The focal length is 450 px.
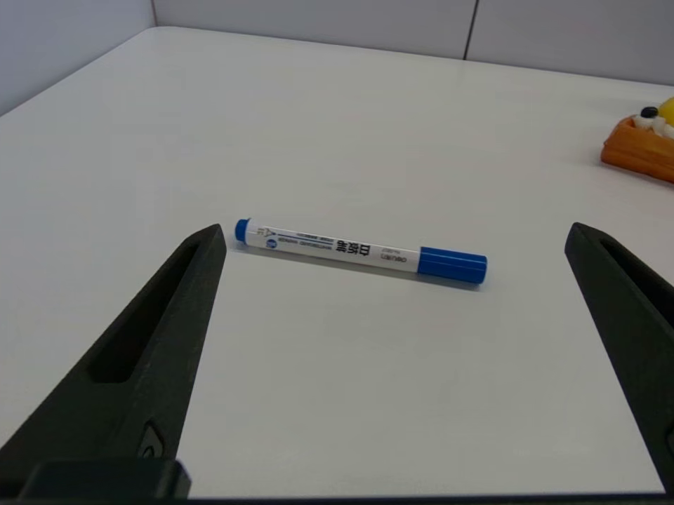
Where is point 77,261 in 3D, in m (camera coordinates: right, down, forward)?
(-0.145, 0.005, 0.262)

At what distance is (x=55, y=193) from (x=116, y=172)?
0.041m

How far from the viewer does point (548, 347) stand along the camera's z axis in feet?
0.741

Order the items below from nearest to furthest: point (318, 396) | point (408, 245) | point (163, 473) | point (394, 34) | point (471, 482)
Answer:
1. point (163, 473)
2. point (471, 482)
3. point (318, 396)
4. point (408, 245)
5. point (394, 34)

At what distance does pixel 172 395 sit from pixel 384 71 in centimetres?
51.1

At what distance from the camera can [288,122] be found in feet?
1.350

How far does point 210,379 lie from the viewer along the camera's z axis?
0.207 metres

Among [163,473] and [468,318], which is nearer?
[163,473]

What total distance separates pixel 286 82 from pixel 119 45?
218 mm

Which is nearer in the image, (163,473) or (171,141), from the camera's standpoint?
(163,473)

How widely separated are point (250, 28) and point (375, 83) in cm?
21.6

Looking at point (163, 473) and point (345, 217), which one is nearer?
point (163, 473)

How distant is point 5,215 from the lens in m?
0.291

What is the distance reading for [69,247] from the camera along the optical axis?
10.69 inches

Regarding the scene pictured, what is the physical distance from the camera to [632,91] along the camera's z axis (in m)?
0.533

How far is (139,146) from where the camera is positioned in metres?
0.364

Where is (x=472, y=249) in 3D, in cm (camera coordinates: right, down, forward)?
(8.7, -0.2, 28.4)

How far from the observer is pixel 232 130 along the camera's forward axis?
0.394m

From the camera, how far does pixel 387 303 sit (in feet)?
0.807

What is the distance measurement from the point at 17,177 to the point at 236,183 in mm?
147

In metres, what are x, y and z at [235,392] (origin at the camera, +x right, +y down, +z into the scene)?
(-0.044, 0.062, 0.202)

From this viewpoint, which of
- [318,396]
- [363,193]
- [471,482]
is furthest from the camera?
[363,193]

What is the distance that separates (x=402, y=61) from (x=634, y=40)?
0.293m
